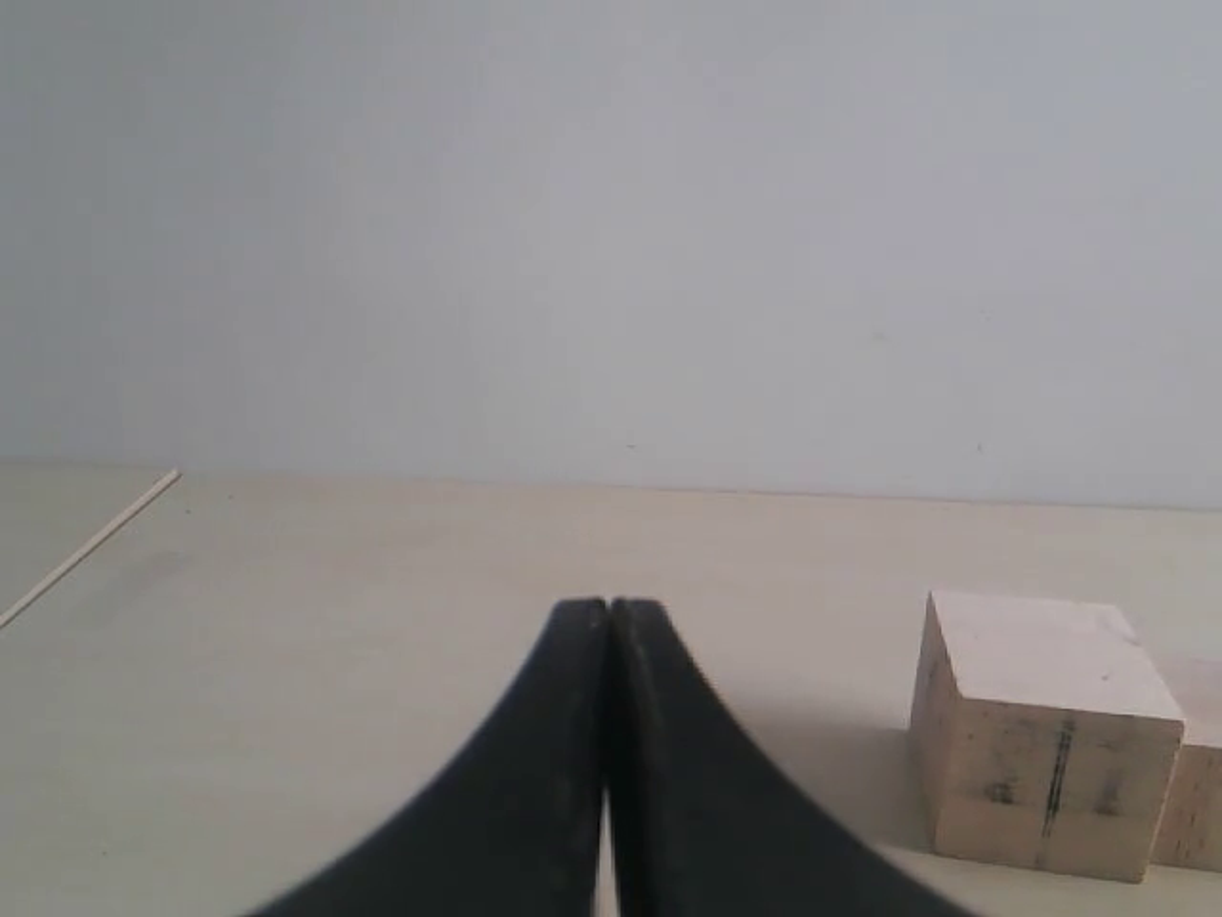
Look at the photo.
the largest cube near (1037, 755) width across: 106 mm
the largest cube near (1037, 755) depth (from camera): 361 mm
